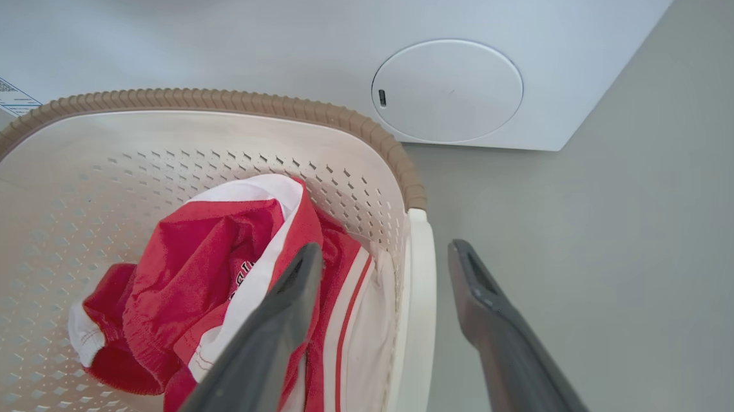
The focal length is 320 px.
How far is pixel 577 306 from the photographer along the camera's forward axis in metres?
0.240

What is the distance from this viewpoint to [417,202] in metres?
0.145

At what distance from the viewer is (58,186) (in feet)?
0.825

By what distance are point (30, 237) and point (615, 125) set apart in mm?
514

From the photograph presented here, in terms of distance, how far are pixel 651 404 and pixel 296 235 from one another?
28.2cm

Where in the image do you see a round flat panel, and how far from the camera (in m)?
(447, 90), 0.240 m

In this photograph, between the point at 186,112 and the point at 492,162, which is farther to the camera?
the point at 492,162

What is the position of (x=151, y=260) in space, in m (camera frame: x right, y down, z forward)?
(-0.152, 0.038, 0.225)

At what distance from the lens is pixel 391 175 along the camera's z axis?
0.168 m

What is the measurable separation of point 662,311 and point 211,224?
1.160 feet

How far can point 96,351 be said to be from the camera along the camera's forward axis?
229 mm

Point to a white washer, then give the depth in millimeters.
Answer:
(225, 29), 223 millimeters

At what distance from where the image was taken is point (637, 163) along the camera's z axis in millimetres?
274

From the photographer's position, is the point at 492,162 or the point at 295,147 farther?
the point at 492,162

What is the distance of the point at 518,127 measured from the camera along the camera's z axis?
0.867 ft

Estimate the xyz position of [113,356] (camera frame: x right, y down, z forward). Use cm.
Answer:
(-19.1, 11.4, 23.4)

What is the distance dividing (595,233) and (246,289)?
278 millimetres

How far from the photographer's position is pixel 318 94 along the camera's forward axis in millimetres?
263
